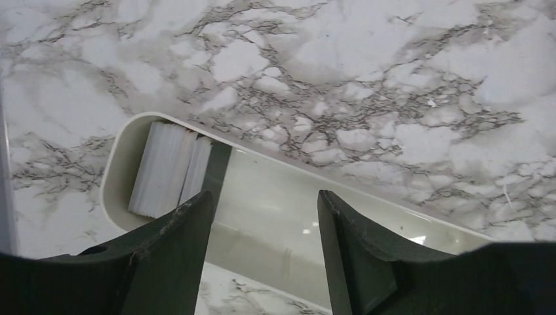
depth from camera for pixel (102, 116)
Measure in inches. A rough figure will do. 12 inches
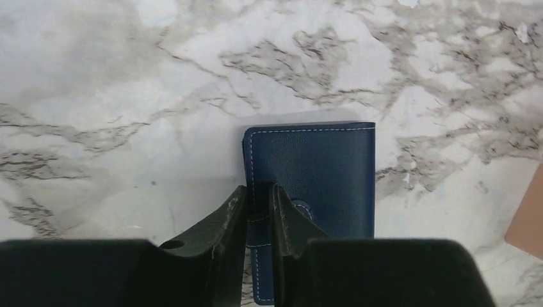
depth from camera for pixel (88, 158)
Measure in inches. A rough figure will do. 6 inches
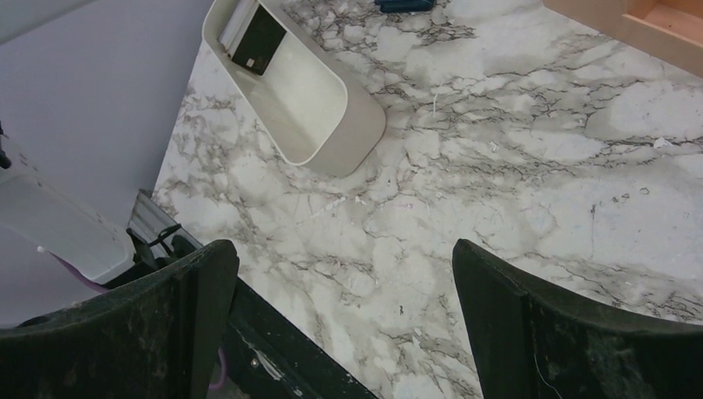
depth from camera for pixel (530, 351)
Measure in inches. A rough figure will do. 3 inches
